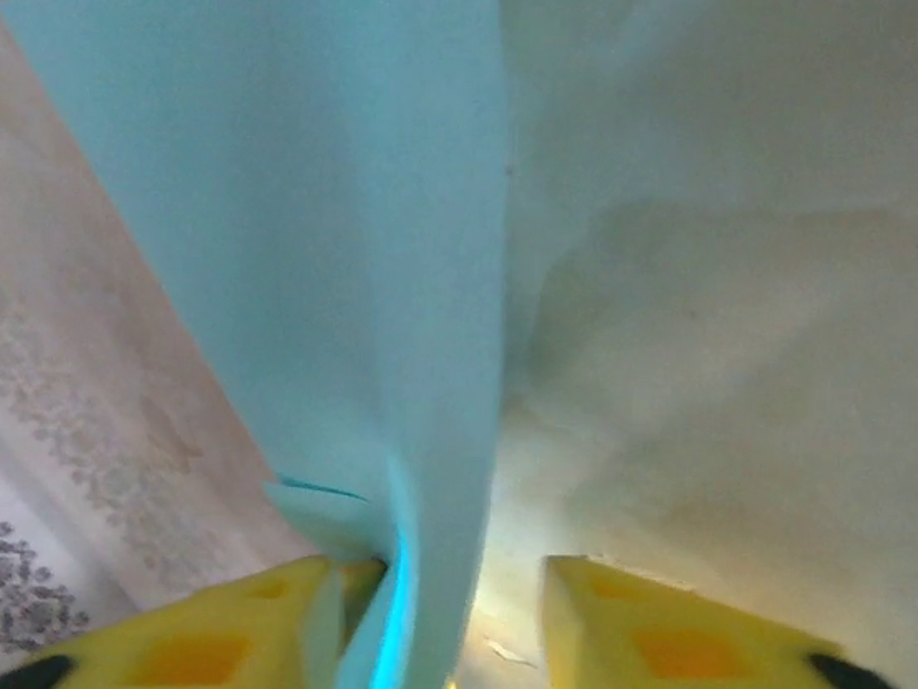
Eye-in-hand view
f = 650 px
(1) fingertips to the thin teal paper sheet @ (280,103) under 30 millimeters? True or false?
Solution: False
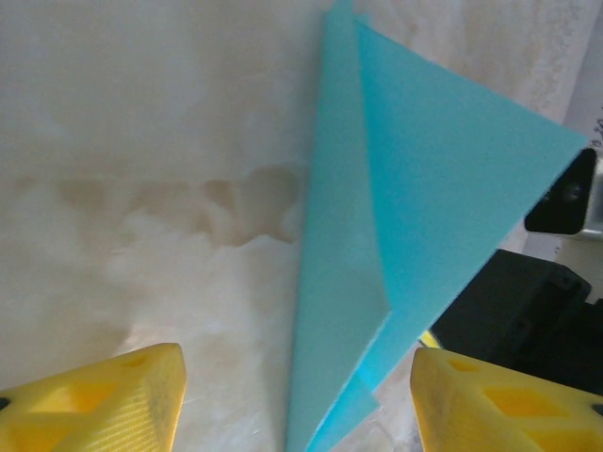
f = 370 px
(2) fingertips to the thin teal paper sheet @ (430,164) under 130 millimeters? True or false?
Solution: True
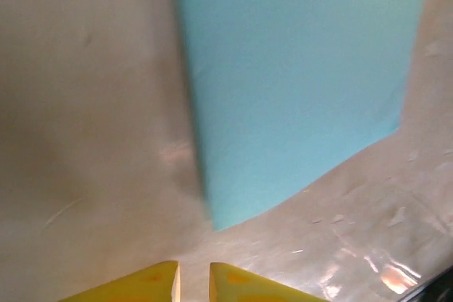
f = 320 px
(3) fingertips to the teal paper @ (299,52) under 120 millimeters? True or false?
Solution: True
